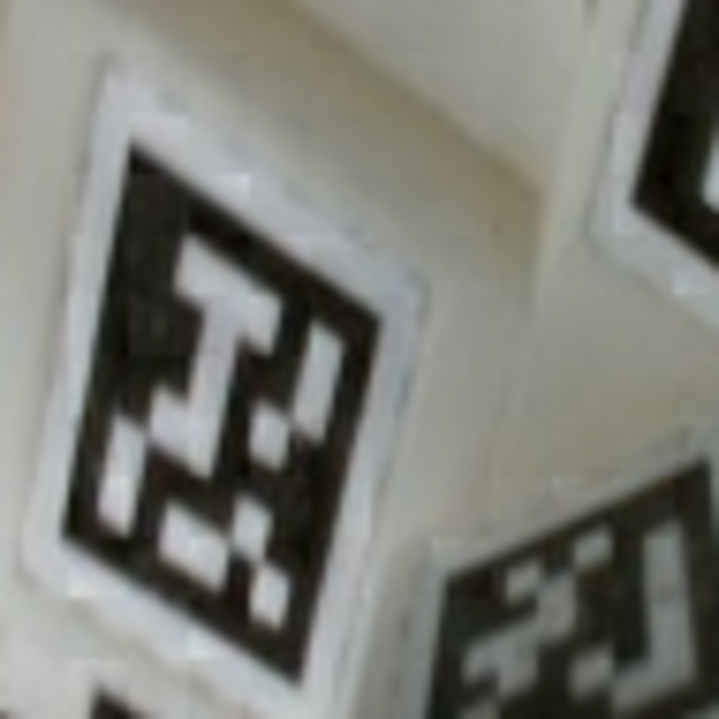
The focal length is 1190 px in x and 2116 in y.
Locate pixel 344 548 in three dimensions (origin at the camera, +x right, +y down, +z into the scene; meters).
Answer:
(-0.001, 0.009, 0.099)

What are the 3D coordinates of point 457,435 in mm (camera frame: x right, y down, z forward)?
(8, 3, 96)

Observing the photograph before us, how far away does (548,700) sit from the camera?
75 millimetres

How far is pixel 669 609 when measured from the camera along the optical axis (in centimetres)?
7.5

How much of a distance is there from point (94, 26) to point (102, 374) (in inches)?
0.62

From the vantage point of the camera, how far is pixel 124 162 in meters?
0.094

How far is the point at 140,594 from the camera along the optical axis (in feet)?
0.336

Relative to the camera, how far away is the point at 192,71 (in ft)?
0.302

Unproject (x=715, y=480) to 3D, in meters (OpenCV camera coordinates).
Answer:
(0.025, 0.005, 0.083)

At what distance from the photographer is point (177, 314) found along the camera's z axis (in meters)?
0.096

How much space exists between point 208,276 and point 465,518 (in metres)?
0.023

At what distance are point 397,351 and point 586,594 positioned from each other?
21 millimetres

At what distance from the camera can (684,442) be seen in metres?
0.089

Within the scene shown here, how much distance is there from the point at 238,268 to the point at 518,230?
0.071 feet

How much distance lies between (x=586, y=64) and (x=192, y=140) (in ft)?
0.097

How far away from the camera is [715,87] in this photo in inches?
3.44

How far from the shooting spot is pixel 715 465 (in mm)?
84

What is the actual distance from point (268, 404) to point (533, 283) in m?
0.022
